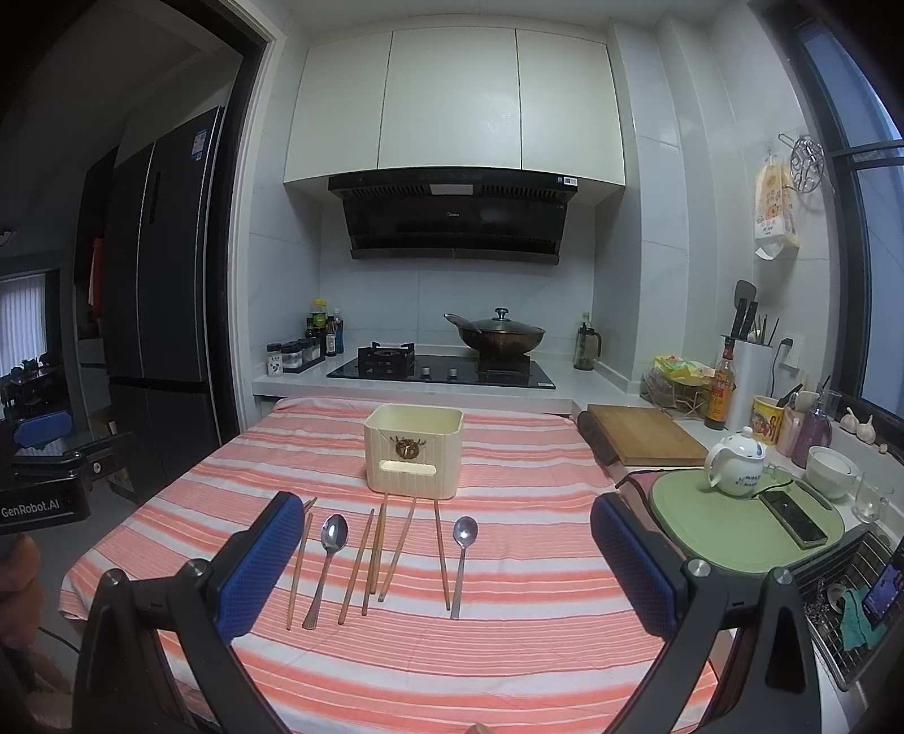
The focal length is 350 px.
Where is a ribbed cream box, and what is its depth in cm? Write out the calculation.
Location: (412, 444)
Opposite edges: (365, 447), (460, 455)
Size in the image = √((460 - 365)² + (455 - 447)²) = 95 px
Real size ≈ 16.0 cm
Depth = focal length · real size / size in the image = 350 · 16.0 / 95 = 58.9 cm
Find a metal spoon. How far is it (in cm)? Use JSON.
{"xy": [334, 536], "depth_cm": 44.1}
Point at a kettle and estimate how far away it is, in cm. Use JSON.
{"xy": [735, 459], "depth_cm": 39.2}
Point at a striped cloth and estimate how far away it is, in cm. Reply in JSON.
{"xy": [547, 648], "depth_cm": 28.2}
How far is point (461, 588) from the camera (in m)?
0.378
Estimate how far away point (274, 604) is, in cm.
31.5
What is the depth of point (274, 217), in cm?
104.0
